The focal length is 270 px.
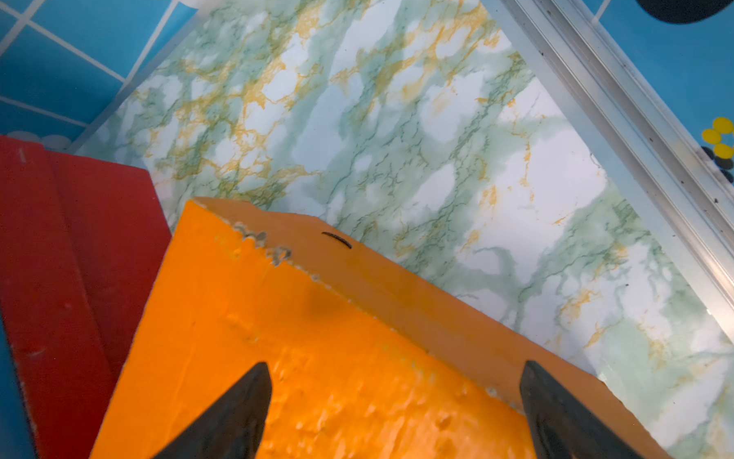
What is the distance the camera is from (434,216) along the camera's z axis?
0.695 ft

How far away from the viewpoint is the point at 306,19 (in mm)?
251

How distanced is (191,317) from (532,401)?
0.466 ft

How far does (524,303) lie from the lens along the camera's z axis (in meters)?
0.191

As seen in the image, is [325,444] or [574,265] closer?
[325,444]

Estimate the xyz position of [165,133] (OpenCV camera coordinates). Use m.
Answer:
(-0.209, -0.094, 0.300)

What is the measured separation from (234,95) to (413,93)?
17.6cm

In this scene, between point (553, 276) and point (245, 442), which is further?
point (553, 276)

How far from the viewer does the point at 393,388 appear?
0.356ft

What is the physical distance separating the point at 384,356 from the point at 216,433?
0.057 m

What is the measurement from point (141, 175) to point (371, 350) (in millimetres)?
313

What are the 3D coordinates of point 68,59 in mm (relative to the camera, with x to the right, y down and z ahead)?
(-310, -166, 308)

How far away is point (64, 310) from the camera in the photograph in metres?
0.208

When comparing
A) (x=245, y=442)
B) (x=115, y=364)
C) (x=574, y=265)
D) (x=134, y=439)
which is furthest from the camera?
(x=115, y=364)

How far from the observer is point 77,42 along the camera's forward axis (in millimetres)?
300

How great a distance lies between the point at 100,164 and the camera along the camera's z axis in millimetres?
271

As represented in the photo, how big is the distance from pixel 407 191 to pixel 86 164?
0.934ft

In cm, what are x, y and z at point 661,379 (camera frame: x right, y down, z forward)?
(19.0, 9.1, 16.5)

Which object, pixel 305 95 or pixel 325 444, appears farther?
pixel 305 95

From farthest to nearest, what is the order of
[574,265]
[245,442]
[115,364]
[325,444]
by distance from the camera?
[115,364] → [574,265] → [325,444] → [245,442]

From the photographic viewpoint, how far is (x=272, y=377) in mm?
124

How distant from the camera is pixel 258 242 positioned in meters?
0.125

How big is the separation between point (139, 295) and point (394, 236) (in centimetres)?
22.4
